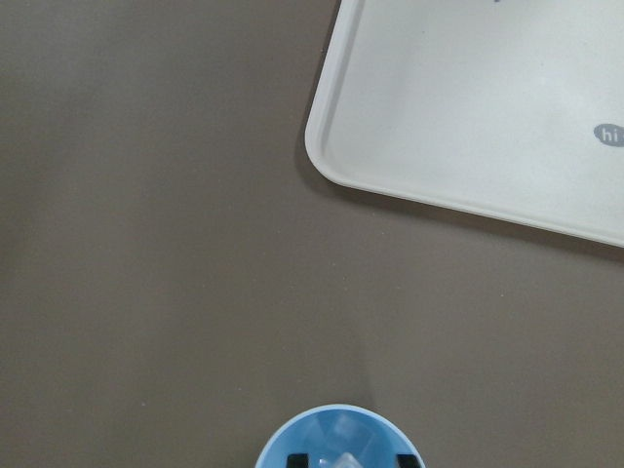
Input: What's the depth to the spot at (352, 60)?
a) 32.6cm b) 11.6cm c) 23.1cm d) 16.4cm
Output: a)
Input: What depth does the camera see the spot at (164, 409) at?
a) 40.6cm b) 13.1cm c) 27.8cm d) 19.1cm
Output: c)
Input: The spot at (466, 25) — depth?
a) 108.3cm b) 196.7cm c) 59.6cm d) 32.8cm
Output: d)
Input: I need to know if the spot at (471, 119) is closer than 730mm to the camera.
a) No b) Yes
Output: b)
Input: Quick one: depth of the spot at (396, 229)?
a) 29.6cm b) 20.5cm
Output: a)
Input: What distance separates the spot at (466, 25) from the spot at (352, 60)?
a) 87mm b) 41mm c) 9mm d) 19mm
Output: a)
